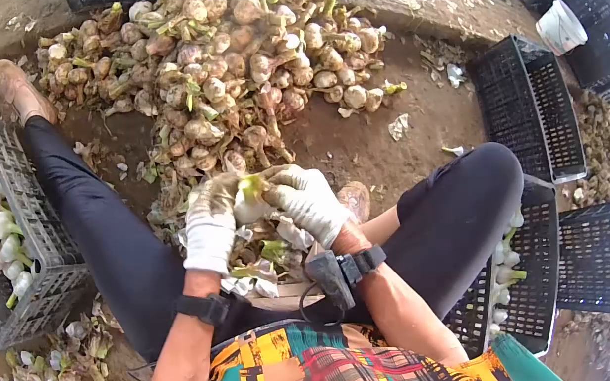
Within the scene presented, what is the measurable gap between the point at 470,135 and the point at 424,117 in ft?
0.580

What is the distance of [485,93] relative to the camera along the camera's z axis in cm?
81.8

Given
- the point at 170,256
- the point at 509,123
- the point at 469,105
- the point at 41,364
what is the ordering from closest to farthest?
the point at 170,256 → the point at 41,364 → the point at 509,123 → the point at 469,105

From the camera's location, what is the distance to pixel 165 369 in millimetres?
276

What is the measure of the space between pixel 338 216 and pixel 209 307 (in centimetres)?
18.1

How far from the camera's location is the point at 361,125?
74.5cm

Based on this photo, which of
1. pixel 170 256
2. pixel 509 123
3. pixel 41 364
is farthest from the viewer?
pixel 509 123

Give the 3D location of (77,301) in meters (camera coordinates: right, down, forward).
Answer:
(-0.507, 0.245, 0.512)

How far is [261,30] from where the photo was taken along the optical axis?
0.551 meters

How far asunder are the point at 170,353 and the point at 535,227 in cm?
87.7

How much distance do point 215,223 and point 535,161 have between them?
0.817 m

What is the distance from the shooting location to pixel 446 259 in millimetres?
364

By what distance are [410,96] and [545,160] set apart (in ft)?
1.384

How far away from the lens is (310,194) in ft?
1.174

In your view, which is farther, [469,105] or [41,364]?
[469,105]

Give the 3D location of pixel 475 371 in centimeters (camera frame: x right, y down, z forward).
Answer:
(17.4, 17.2, 22.8)

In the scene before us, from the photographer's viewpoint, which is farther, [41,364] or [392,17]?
[392,17]

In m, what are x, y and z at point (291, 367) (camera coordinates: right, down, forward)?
(-0.010, 0.171, 0.261)

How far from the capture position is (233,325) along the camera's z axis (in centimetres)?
35.4

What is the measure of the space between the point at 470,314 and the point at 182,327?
0.587 m

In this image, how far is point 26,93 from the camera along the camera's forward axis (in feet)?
1.504

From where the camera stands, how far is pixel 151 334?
353 millimetres
